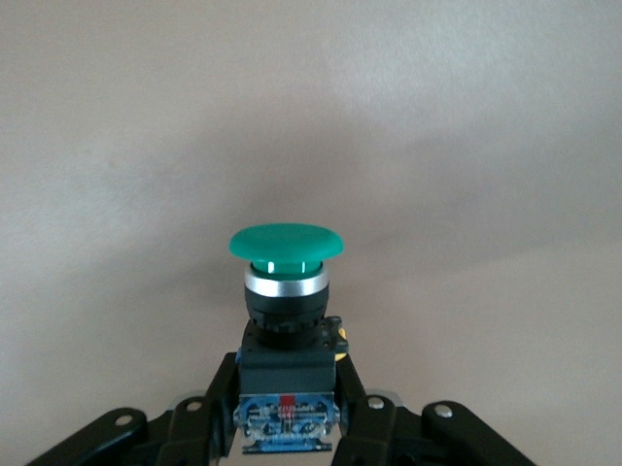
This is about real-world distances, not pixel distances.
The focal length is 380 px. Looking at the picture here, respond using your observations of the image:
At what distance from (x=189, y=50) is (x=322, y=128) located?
83mm

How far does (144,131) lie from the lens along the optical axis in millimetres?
219

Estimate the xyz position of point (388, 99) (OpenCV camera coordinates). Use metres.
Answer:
(0.040, -0.072, 0.201)

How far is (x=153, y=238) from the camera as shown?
0.24 metres

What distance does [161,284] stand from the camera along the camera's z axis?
0.25 metres

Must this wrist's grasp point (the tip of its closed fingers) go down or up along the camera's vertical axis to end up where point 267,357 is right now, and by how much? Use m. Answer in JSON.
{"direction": "up", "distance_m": 0.020}

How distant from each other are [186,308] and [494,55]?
9.35 inches

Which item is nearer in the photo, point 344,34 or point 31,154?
point 344,34

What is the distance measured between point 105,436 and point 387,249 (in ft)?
0.56

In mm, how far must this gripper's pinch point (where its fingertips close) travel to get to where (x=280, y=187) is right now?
105

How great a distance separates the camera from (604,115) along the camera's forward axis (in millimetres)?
193

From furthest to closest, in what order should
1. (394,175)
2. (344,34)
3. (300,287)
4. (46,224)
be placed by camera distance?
1. (46,224)
2. (394,175)
3. (344,34)
4. (300,287)

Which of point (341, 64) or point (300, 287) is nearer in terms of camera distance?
point (300, 287)

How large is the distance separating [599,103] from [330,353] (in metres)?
0.19

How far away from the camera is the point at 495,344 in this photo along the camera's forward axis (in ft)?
0.80

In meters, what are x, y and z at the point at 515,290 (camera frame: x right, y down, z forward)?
(0.124, 0.035, 0.230)

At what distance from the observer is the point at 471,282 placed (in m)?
0.23

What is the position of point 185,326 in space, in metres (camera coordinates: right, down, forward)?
(-0.089, 0.064, 0.261)

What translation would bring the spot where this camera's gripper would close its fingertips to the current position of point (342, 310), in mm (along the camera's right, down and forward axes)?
(30, -10, 81)

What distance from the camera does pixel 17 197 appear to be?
0.791 ft

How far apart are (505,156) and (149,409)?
306 mm

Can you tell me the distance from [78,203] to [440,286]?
23.5cm

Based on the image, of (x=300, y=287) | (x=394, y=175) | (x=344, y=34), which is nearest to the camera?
(x=300, y=287)

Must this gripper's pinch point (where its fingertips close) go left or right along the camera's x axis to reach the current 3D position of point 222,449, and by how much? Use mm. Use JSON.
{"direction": "left", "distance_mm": 19}

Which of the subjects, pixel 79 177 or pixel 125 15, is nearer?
pixel 125 15

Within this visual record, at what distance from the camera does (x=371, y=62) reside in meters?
0.20

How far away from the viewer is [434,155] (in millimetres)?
208
